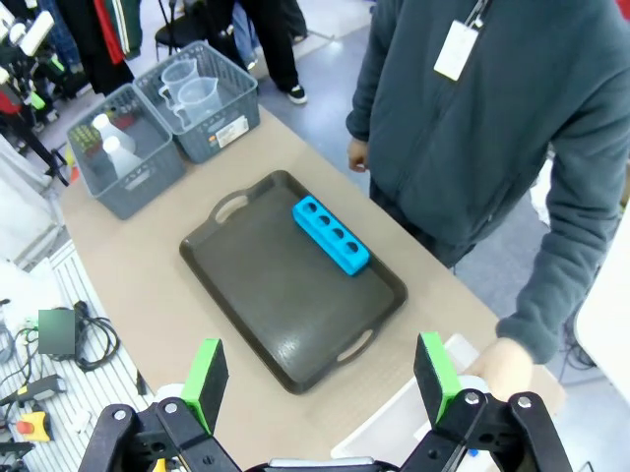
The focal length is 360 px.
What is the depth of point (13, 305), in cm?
68.5
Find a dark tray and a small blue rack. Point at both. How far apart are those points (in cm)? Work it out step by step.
Dark tray: pixel (300, 312), depth ≈ 65.8 cm
Small blue rack: pixel (316, 220), depth ≈ 67.3 cm
Difference across the image ≈ 17.3 cm
Depth difference = 67.3 - 65.8 = 1.5 cm
Total distance = √(difference across the image² + depth difference²) = √(17.3² + 1.5²) = 17.4 cm
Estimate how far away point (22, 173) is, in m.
1.65
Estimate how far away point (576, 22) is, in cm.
28.0
